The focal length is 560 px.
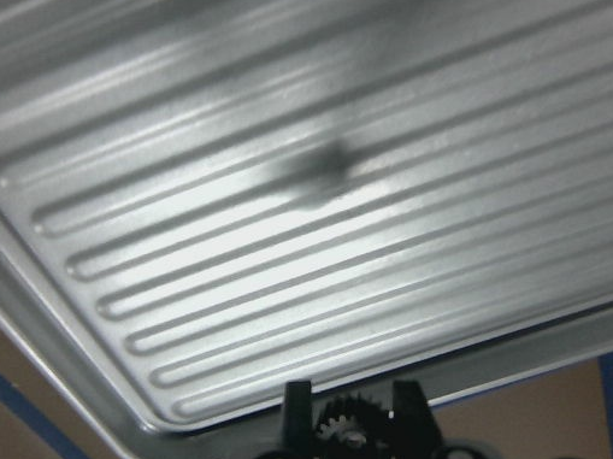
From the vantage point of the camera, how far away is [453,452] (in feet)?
0.374

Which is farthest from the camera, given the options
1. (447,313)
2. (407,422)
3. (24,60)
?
(447,313)

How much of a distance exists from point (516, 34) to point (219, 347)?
154 millimetres

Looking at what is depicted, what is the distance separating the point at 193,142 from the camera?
17.4 cm

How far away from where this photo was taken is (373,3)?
15.5 cm

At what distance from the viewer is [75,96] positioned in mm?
163

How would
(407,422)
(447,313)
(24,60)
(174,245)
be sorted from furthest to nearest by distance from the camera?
1. (447,313)
2. (174,245)
3. (24,60)
4. (407,422)

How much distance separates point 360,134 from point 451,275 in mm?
70

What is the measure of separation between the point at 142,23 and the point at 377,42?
0.066 meters

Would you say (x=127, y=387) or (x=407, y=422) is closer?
(x=407, y=422)

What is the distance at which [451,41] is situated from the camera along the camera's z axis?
0.533ft

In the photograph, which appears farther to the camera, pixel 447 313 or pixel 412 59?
pixel 447 313

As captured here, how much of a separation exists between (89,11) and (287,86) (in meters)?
0.058

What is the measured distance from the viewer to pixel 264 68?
0.163 metres

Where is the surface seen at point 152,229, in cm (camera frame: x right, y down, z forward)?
(-5.2, 0.0, 19.1)

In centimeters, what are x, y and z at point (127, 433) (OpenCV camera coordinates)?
(-7.6, 8.6, 23.9)

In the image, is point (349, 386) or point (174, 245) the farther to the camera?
point (349, 386)

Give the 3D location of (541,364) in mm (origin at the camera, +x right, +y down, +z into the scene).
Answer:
(95, 55, 228)

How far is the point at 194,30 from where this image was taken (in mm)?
155

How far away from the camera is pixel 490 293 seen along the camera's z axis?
21.9 cm

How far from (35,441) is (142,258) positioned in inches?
4.48

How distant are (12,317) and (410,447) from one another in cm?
14.5

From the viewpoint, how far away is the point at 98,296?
20.5 cm
